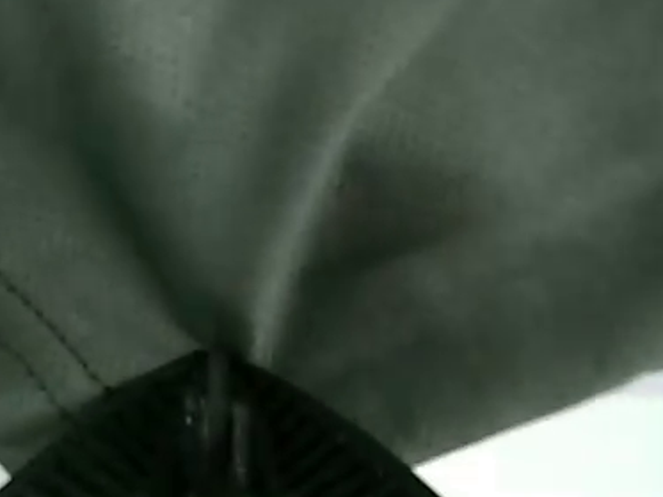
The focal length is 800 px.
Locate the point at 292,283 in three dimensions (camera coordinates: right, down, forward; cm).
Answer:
(-0.6, 0.5, 11.8)

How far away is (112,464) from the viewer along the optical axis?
9.9cm

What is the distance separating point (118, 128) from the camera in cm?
10.6

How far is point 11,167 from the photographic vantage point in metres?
0.107

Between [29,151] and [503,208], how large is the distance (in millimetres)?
67

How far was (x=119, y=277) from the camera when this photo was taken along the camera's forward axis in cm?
11.5

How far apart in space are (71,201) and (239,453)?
4.3 centimetres

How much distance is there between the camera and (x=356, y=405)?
0.128 metres

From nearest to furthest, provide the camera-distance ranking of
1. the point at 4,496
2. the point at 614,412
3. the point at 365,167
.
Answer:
the point at 4,496 < the point at 365,167 < the point at 614,412

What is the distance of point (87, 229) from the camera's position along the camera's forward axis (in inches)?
4.41

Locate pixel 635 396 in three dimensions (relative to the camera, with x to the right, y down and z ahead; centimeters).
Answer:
(5.0, 2.5, 13.8)

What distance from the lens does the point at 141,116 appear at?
0.105 meters

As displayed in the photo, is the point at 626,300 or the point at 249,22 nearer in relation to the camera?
the point at 249,22

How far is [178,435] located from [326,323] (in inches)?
1.14

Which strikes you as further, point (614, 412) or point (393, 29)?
point (614, 412)

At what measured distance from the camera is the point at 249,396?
11.5cm
